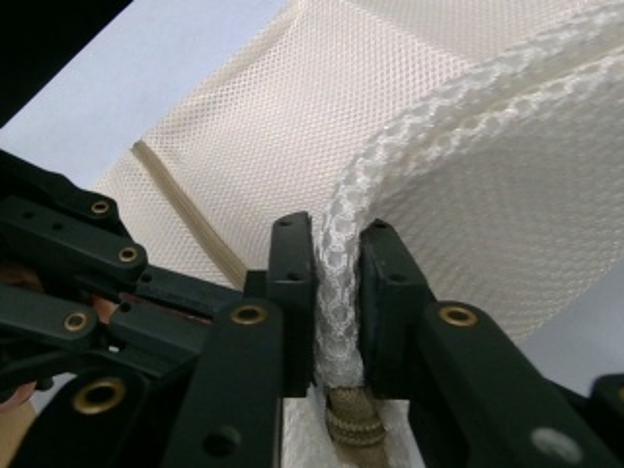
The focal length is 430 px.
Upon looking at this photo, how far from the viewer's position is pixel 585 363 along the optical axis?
0.556ft

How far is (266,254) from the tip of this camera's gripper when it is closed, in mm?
127

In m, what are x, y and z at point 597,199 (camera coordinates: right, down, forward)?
(0.081, -0.010, 0.123)

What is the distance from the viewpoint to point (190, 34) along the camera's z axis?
37.1cm

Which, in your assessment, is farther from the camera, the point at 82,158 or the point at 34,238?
the point at 82,158

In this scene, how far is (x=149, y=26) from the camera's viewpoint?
0.402 meters

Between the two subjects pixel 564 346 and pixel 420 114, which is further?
pixel 564 346

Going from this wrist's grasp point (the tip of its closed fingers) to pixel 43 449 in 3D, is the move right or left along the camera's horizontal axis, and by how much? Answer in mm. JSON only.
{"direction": "left", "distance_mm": 33}

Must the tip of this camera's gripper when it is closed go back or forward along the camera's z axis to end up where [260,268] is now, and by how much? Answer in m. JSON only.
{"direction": "forward", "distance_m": 0.117}

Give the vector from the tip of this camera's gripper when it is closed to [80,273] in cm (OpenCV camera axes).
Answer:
(-7.7, 0.6, 1.8)

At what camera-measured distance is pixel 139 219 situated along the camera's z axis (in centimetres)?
28.2

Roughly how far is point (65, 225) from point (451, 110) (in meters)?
0.115

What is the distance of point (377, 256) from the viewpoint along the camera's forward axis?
8.3 centimetres

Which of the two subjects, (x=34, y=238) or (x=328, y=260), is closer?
(x=328, y=260)

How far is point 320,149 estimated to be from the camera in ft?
0.846

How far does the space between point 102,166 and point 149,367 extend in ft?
0.877

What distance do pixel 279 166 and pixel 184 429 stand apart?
0.741 feet

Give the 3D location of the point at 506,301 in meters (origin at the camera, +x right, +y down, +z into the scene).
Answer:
(0.069, 0.024, 0.154)

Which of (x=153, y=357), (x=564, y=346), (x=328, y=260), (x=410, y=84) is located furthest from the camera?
(x=410, y=84)

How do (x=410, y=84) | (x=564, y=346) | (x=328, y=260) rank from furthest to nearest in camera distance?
(x=410, y=84), (x=564, y=346), (x=328, y=260)

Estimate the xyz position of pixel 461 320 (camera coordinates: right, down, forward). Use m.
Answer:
(0.024, 0.014, 0.069)

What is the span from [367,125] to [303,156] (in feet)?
0.139

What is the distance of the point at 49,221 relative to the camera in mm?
127

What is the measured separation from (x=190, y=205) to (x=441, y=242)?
0.616ft

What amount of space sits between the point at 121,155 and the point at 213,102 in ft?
0.283

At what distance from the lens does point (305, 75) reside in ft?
0.949

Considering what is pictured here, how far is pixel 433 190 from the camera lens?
0.110 metres
